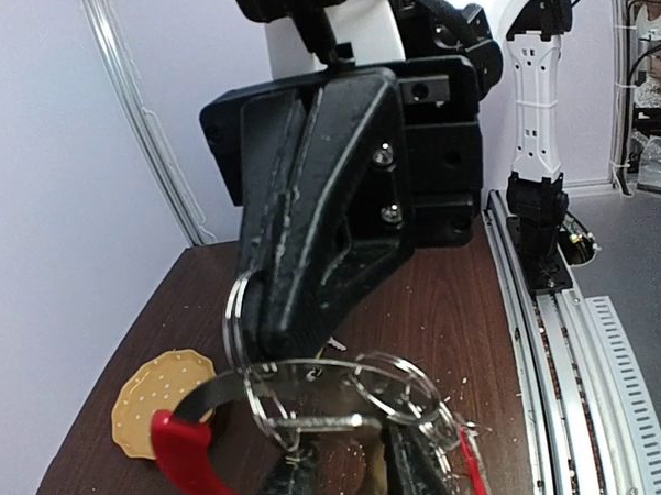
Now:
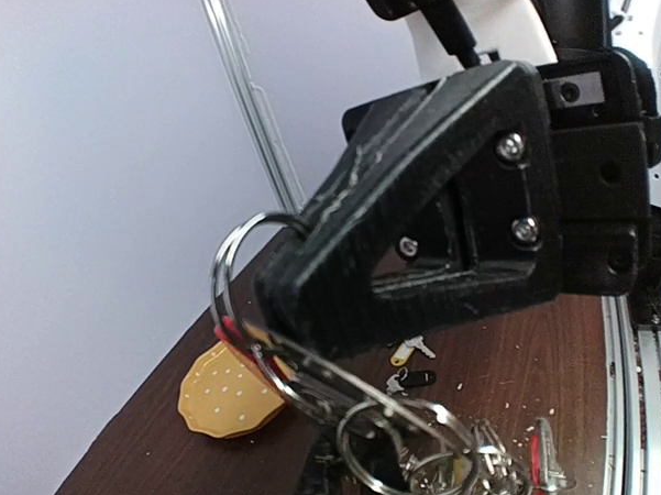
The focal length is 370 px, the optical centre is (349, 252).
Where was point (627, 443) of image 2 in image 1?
[543, 397]
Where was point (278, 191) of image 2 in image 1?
[178, 213]
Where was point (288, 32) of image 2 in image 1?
[177, 54]
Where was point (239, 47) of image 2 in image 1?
[130, 73]
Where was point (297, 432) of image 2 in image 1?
[230, 441]
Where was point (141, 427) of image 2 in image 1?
[81, 465]
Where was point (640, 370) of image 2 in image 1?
[543, 330]
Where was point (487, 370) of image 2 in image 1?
[397, 353]
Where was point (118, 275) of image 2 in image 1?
[34, 314]
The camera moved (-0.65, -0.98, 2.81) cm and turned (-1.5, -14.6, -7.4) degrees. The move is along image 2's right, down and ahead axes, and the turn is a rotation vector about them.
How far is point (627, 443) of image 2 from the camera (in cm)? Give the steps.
Match in image 1: (543, 397)
Lens distortion: too large to triangulate
Estimated depth ≈ 27.6 cm
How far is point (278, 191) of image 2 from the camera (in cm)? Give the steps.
Match in image 1: (178, 213)
Lens distortion: too large to triangulate
Estimated depth ≈ 91.4 cm
